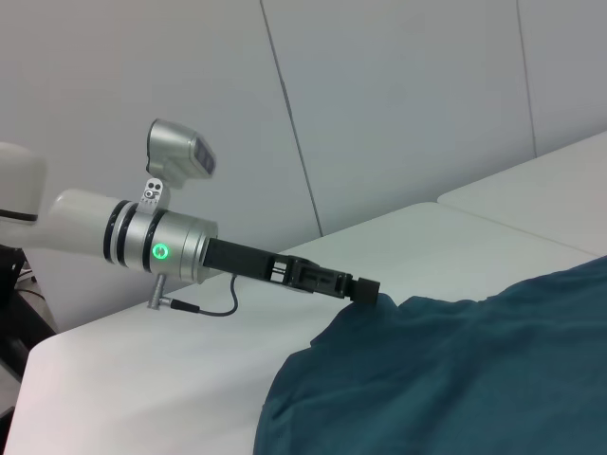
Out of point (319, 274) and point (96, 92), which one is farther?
point (96, 92)

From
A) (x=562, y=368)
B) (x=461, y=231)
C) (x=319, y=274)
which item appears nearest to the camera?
(x=562, y=368)

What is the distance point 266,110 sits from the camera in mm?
821

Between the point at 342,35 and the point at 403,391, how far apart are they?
1.798 ft

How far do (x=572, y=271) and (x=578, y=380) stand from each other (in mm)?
166

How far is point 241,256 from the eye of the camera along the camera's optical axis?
0.475 metres

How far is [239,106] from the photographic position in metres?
0.809

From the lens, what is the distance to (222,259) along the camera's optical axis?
47.3cm

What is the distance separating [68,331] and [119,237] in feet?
1.296

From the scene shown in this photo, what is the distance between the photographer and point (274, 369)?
1.800 ft

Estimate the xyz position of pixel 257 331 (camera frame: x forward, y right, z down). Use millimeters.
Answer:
(631, -56, 112)

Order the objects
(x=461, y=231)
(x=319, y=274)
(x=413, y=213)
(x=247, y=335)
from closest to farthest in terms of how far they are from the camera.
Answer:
1. (x=319, y=274)
2. (x=247, y=335)
3. (x=461, y=231)
4. (x=413, y=213)

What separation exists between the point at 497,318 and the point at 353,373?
0.133m

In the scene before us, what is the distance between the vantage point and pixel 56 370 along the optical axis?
0.679m

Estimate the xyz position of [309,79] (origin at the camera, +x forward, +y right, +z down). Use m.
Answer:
(0.826, 0.001, -0.216)

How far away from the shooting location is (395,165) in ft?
2.961

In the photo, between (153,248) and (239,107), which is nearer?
(153,248)

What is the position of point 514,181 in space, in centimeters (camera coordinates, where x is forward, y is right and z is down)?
(85.2, 30.3, -7.1)

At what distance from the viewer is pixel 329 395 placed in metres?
0.457

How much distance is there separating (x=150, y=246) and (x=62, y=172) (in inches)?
15.02

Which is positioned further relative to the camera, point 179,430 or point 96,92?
point 96,92

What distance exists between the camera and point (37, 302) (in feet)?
6.734

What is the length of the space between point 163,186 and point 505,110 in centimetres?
64.1
